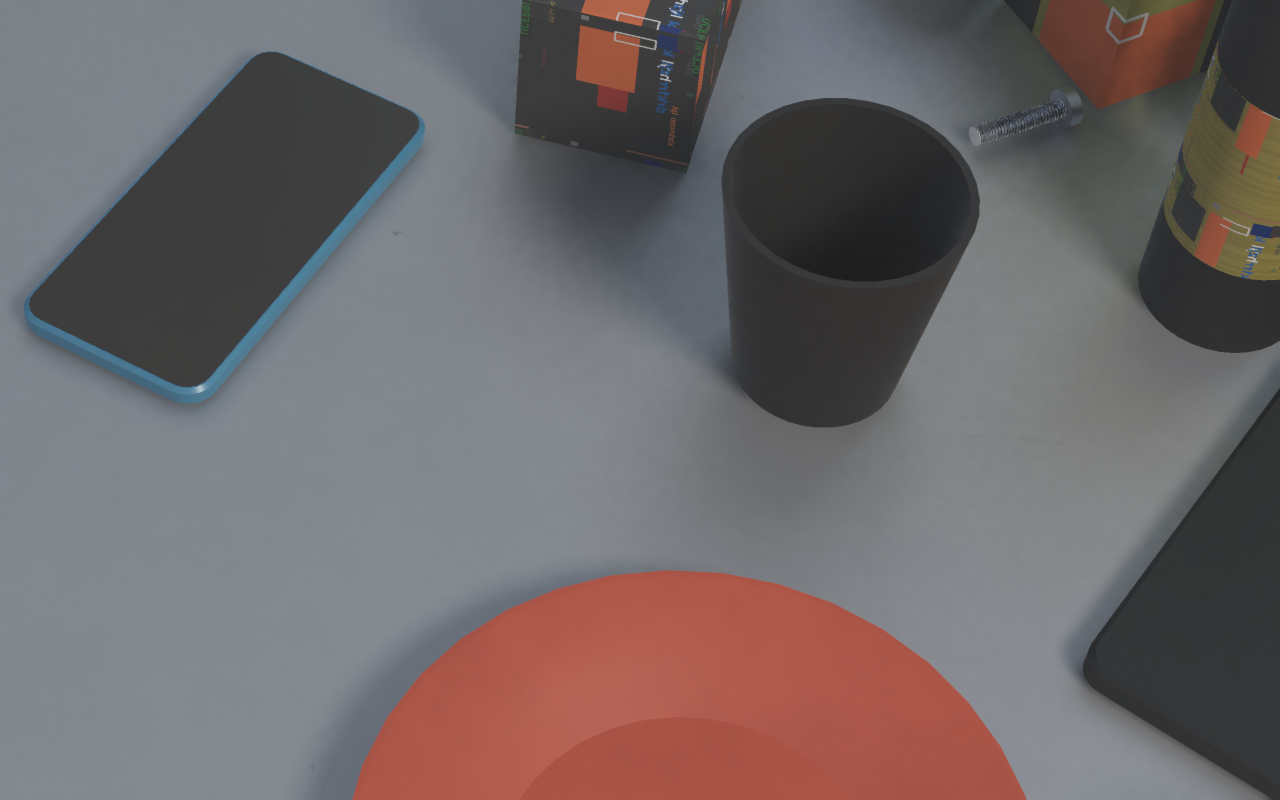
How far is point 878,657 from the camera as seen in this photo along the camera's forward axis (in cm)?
81.2

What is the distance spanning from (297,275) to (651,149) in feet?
0.47

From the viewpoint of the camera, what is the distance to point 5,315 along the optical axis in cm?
89.3

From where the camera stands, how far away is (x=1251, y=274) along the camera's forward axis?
2.933 feet

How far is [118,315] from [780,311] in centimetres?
23.1

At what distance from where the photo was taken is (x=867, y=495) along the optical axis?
87.4 centimetres

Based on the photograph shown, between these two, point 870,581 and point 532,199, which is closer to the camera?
point 870,581

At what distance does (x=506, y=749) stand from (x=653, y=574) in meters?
0.07

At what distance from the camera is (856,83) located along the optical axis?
99.8 centimetres

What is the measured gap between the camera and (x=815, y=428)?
0.89 m

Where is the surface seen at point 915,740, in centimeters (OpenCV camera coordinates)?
(8.6, 10.6, 79.9)

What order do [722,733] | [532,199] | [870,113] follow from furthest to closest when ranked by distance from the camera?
1. [532,199]
2. [870,113]
3. [722,733]

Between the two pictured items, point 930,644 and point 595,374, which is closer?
point 930,644

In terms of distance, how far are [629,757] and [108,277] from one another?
25.8 centimetres

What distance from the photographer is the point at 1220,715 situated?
32.12 inches

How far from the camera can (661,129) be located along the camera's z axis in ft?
3.10

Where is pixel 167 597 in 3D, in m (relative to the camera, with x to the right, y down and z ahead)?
(-0.152, 0.063, 0.826)

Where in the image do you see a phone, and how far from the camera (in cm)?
(225,227), 91.6 cm
